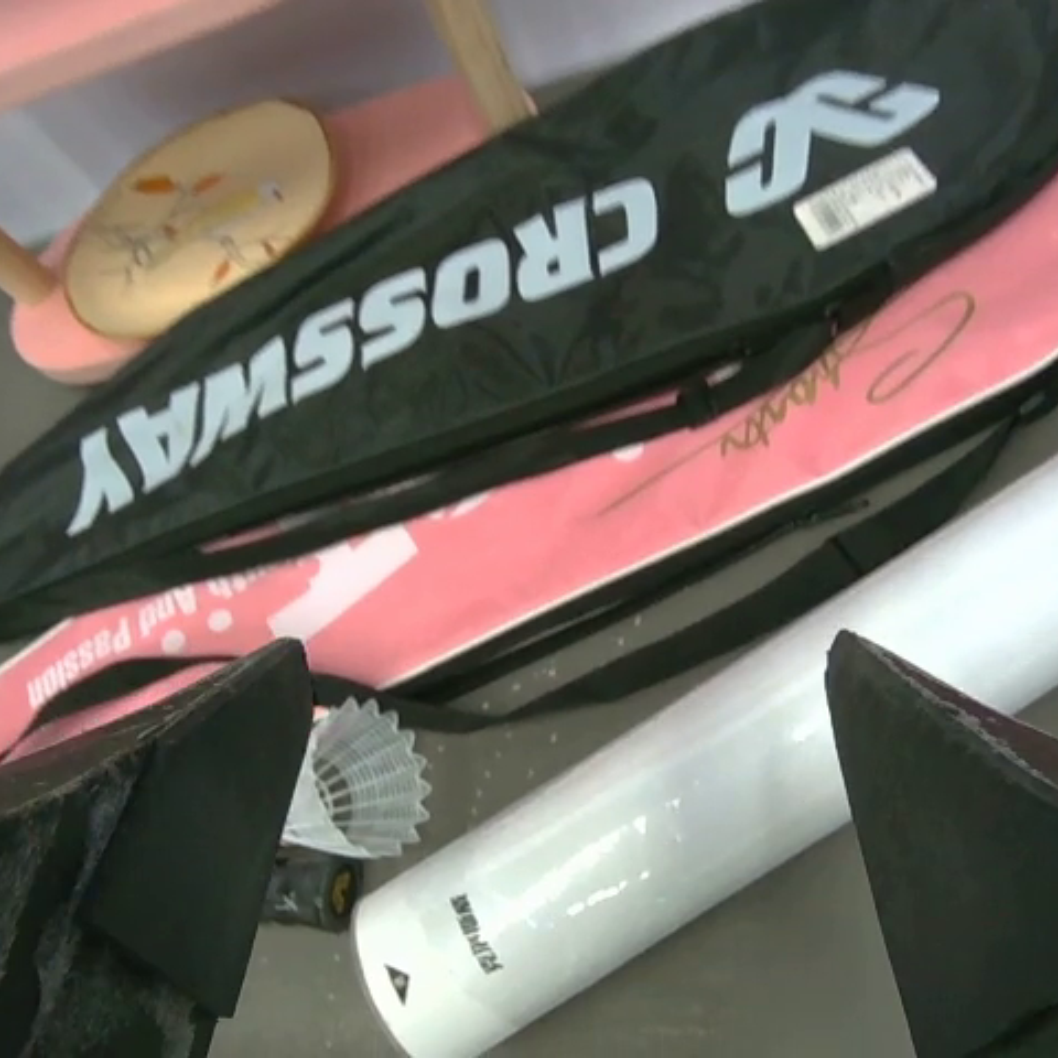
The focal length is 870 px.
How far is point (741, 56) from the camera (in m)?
0.486
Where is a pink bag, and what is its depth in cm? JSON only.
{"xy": [992, 333], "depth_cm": 36.9}
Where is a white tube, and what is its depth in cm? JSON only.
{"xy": [748, 761], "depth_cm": 27.7}
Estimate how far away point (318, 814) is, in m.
0.331
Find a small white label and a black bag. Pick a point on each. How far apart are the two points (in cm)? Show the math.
Small white label: pixel (856, 206), depth ≈ 41.1 cm
Black bag: pixel (505, 289), depth ≈ 45.7 cm
Difference across the image ≈ 17.4 cm
Depth difference = 45.7 - 41.1 = 4.6 cm
Total distance = √(difference across the image² + depth difference²) = √(17.4² + 4.6²) = 18.0 cm
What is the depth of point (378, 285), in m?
0.471
